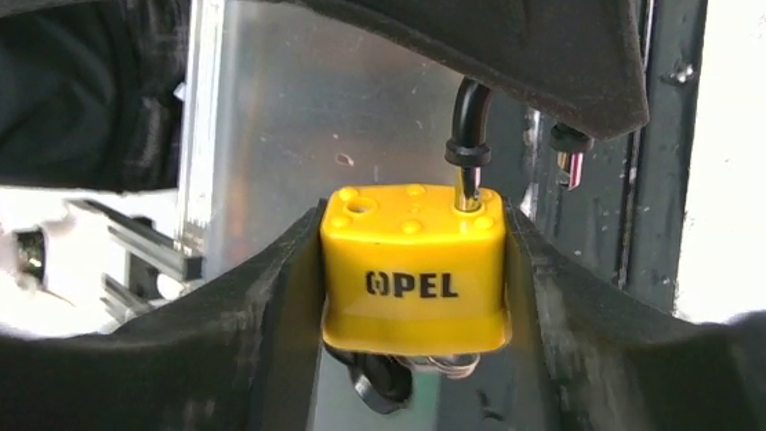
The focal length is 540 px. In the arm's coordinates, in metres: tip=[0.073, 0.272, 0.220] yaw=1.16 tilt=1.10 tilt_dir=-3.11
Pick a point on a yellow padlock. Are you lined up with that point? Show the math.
Yellow padlock: at (413, 263)
Spot straight below the gripper: (417, 219)
Error right in the picture: about 0.017 m
Error up in the picture: about -0.008 m
Picture right, in the arm's axes = (cos(yaw), sin(yaw)) = (cos(1.16), sin(1.16)) = (0.399, 0.917)
Picture up, in the arm's axes = (-sin(yaw), cos(yaw)) = (-0.917, 0.399)
Move = error right * picture right + error up * picture up = 0.017 * (0.399, 0.917) + (-0.008) * (-0.917, 0.399) = (0.014, 0.012) m
Target = tip + move = (0.073, 0.272) + (0.014, 0.012) = (0.087, 0.284) m
Length of the move = sqrt(0.014^2 + 0.012^2) = 0.018 m
Lined up (within 0.02 m)? 0.018 < 0.02, so yes
